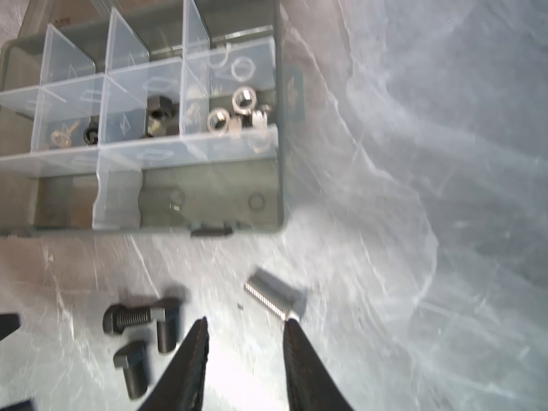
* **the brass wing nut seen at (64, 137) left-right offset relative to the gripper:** 7.1in left.
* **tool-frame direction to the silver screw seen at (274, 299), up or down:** Down.
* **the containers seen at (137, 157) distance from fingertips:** 6.6in.
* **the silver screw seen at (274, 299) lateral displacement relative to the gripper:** 1.0in right.
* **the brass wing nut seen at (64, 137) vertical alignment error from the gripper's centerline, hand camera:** 1.4in up.
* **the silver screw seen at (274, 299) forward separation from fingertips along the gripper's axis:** 2.7in.
